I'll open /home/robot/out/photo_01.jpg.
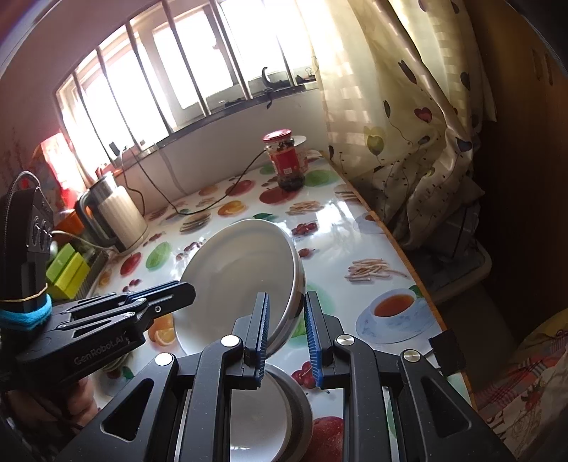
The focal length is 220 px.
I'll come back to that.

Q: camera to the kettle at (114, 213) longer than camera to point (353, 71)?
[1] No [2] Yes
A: [2] Yes
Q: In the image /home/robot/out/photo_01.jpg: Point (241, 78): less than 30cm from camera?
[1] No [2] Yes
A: [1] No
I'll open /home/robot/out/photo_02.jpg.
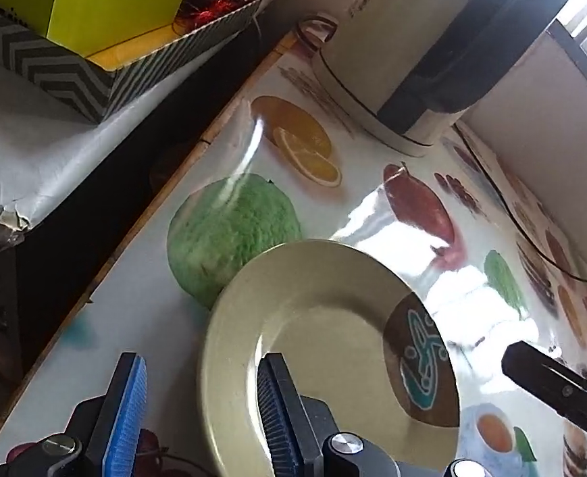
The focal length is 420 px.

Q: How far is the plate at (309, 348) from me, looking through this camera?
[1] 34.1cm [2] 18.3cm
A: [2] 18.3cm
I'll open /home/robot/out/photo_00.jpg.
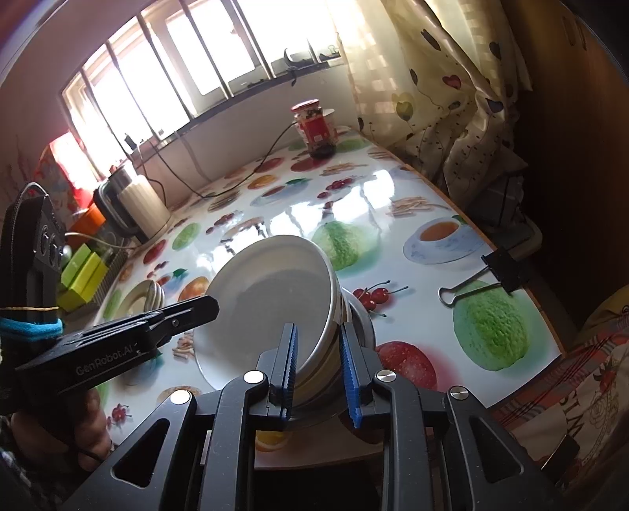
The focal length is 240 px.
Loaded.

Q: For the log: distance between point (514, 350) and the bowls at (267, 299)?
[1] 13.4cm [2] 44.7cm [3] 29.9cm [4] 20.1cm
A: [4] 20.1cm
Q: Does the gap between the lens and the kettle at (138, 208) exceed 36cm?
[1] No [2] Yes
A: [2] Yes
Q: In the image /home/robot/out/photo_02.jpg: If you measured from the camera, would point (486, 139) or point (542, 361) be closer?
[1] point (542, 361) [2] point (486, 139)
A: [1] point (542, 361)
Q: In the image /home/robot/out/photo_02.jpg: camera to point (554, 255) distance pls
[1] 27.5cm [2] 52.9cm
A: [2] 52.9cm
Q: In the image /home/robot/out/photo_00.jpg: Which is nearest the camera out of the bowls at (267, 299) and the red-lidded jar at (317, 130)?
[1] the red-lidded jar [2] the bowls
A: [2] the bowls
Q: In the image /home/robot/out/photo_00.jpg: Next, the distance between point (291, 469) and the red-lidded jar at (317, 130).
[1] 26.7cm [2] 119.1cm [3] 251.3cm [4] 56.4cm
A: [4] 56.4cm
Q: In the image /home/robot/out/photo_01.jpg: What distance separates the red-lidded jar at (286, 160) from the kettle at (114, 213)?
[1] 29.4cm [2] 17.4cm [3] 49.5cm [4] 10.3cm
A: [3] 49.5cm
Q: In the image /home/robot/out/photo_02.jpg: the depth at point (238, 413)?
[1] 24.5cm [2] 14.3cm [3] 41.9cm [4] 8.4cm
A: [2] 14.3cm
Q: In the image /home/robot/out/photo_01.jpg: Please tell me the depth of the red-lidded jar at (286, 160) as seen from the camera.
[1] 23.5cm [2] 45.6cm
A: [2] 45.6cm
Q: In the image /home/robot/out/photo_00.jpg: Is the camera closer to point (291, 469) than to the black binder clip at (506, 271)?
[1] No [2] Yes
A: [2] Yes
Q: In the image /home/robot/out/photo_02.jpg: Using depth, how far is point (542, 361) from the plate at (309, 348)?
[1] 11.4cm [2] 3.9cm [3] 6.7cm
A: [1] 11.4cm
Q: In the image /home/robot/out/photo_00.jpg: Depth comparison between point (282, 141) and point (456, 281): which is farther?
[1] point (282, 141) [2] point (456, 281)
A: [1] point (282, 141)
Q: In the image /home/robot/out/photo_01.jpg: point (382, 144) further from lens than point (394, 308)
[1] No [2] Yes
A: [2] Yes
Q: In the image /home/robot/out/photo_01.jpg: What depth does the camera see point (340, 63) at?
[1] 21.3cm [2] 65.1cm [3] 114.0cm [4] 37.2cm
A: [4] 37.2cm
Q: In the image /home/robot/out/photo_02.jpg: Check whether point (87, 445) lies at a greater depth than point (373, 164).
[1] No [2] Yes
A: [1] No
